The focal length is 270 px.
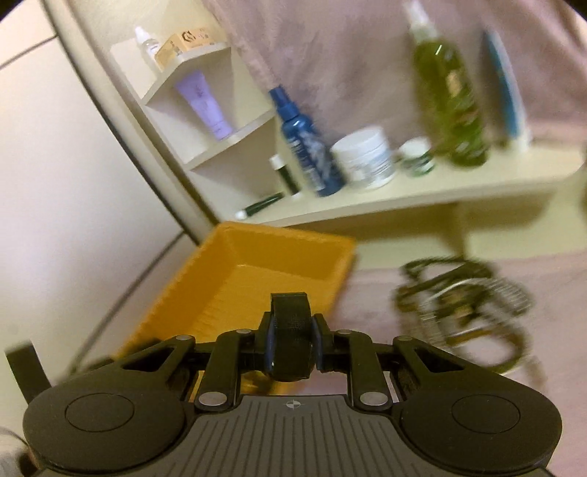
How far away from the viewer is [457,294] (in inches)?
8.99

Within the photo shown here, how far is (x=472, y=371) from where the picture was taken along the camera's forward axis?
0.061m

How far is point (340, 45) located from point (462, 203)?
0.220 metres

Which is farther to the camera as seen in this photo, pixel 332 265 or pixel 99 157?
pixel 99 157

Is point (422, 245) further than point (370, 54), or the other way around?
point (422, 245)

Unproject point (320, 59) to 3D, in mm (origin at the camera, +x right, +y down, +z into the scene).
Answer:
(33, -233, 266)

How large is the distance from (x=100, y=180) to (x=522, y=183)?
26.79 inches

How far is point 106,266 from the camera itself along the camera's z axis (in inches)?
18.64

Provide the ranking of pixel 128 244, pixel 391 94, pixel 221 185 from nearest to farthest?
pixel 391 94
pixel 221 185
pixel 128 244

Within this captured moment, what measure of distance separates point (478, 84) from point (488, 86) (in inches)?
0.46

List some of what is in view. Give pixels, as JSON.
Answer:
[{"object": "dark band", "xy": [292, 323]}, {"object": "bead necklaces", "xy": [466, 297]}]

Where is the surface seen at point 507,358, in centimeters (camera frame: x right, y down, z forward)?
(18.5, 8.9, 17.2)

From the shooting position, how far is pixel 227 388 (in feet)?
0.198

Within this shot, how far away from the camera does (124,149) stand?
505 mm

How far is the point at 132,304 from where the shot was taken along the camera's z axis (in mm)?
512

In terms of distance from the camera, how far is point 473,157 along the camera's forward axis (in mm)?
226

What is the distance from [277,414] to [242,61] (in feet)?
1.363

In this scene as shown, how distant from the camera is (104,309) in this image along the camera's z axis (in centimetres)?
46.2
